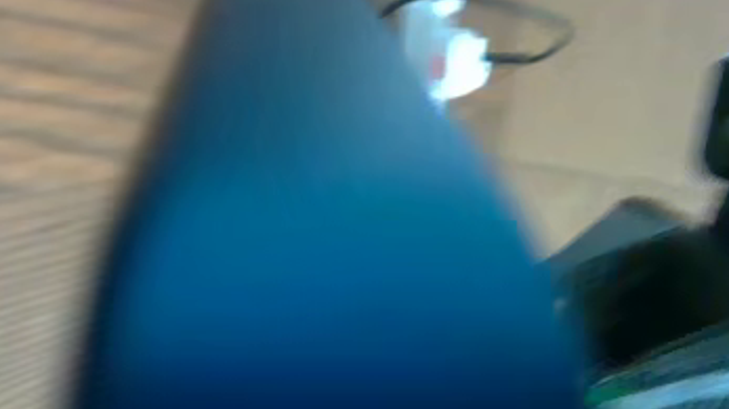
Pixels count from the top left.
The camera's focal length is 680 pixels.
[request] The spot at 57,162 is how far from the spot at 501,26 (millimeters)?
[reply] 690 mm
[request] How far is the spot at 681,93 from the spot at 70,340 (millimeters)?
[reply] 789 mm
[request] I'd like the distance from the camera to the spot at 501,26. I need it in millimeters.
[reply] 848 mm
[request] Which is the more faraway one, the spot at 706,355 or the spot at 3,87?
[reply] the spot at 3,87
